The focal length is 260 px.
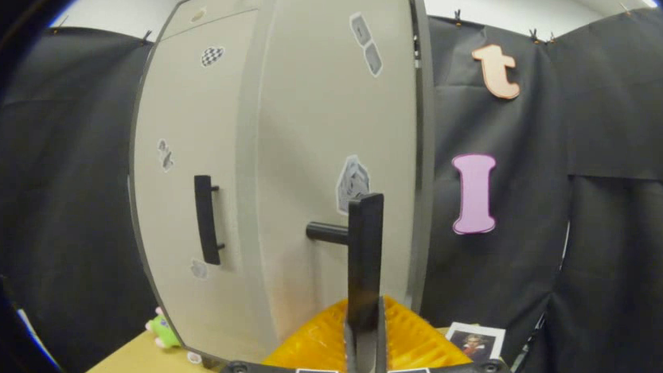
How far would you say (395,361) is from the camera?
0.222 feet

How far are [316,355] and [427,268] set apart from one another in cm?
88.9

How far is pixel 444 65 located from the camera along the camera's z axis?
2.685 ft

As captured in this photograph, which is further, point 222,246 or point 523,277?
point 523,277

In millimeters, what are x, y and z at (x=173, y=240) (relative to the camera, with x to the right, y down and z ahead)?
(-285, 102, 385)

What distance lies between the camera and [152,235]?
1.288 feet

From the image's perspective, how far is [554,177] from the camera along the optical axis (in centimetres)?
72.3

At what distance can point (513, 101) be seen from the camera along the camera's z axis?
29.89 inches

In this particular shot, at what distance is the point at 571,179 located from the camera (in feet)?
2.269

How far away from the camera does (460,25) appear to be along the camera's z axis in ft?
2.622

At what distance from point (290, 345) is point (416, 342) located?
0.050m

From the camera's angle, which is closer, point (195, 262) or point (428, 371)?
point (428, 371)

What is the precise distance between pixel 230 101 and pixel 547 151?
105.8 cm

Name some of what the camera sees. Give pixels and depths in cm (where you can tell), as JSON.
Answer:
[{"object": "small book", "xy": [475, 343], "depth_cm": 47.9}, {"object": "plush toy", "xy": [163, 330]}]

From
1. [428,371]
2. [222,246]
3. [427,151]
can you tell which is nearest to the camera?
[428,371]

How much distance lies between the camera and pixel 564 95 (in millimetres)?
666

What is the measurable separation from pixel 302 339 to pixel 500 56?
1186 mm

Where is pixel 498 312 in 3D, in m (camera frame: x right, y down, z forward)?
(0.709, 0.614, 0.802)
